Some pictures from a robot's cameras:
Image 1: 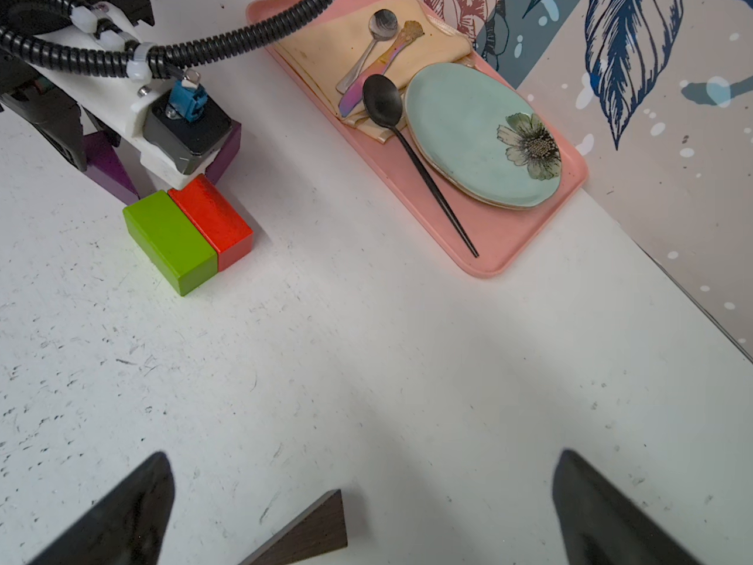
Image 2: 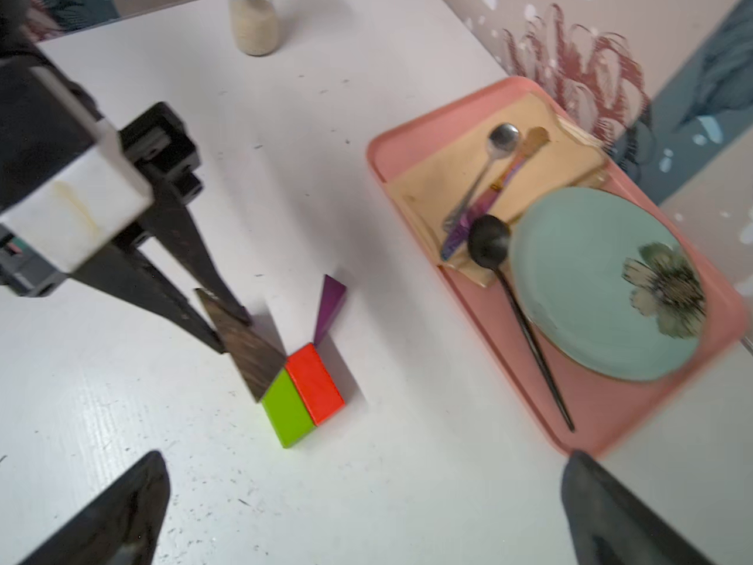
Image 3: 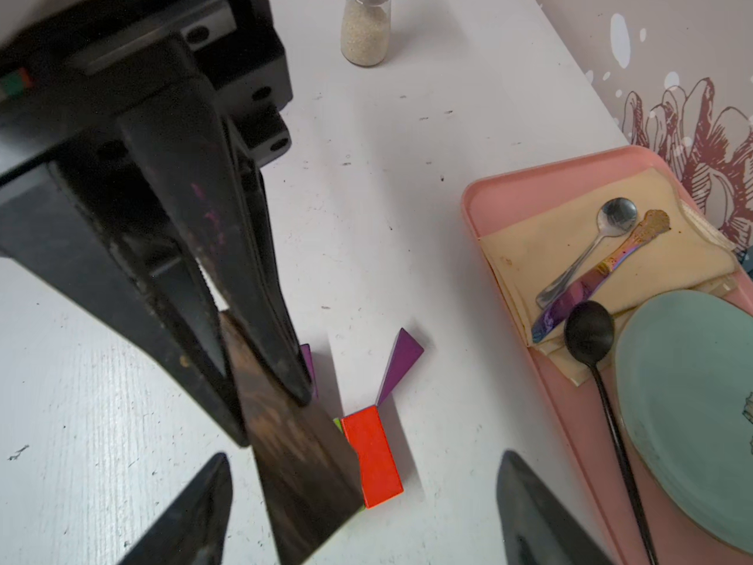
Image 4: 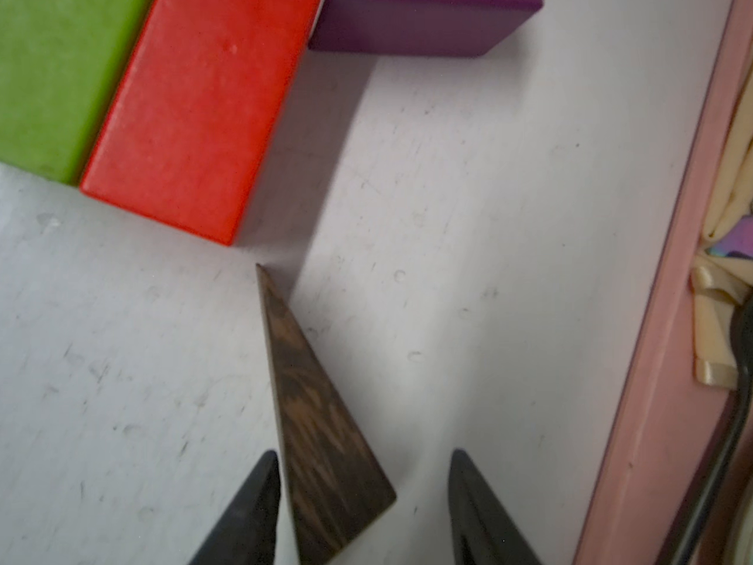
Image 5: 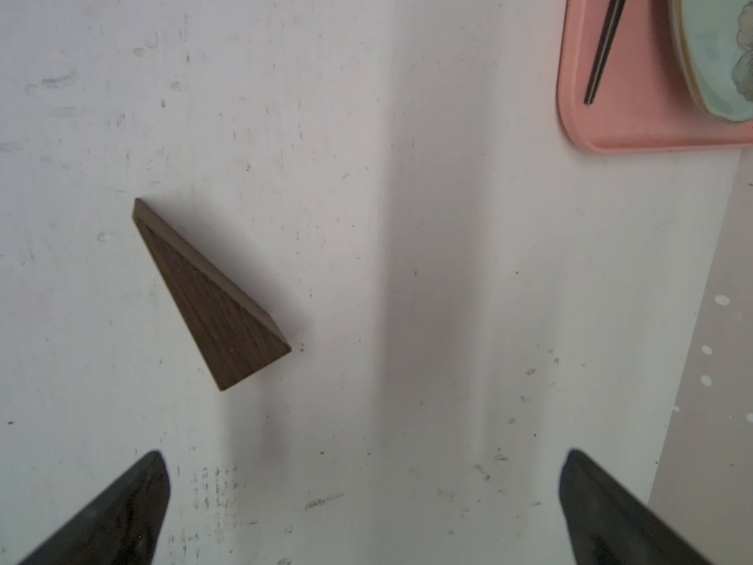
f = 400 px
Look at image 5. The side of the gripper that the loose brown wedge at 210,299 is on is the left.
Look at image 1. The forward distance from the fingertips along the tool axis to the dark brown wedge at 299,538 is 6 centimeters.
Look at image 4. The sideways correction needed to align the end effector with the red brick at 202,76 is 3 centimeters to the left.
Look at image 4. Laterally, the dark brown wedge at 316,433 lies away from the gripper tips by 1 centimeter to the left.
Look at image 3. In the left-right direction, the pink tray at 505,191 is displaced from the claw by 15 centimeters to the right.
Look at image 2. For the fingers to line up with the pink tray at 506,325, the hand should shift 14 centimeters to the right.
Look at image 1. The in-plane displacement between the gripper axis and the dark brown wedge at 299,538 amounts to 4 centimeters to the left and 13 centimeters down.
